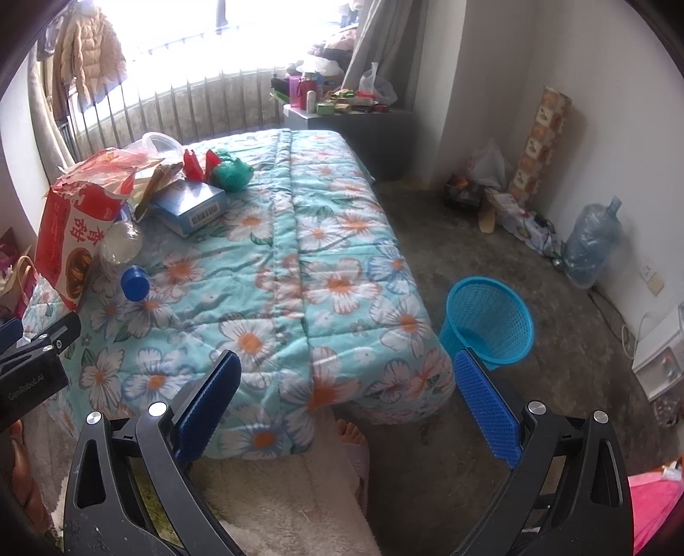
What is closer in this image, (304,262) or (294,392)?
(294,392)

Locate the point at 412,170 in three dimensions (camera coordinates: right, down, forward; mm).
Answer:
(363, -638, 1398)

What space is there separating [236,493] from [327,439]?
0.109m

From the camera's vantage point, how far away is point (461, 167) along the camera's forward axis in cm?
129.3

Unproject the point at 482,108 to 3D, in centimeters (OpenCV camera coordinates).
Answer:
(70.2, -91.9, 104.4)

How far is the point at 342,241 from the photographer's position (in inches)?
11.52

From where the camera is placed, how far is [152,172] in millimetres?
264

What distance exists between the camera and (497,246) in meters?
1.069

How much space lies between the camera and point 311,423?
182mm

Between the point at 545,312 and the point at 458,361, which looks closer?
the point at 458,361

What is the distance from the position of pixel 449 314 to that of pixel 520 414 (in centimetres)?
54.0

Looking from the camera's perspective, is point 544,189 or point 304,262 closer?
point 304,262

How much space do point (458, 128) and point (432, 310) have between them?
0.969 metres

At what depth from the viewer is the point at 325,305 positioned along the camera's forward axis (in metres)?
0.235

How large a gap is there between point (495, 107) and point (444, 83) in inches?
14.53

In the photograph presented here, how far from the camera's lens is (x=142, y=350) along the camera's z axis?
174 mm

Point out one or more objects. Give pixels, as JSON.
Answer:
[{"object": "blue mesh basket", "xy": [490, 321]}]

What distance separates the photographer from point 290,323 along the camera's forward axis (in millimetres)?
216
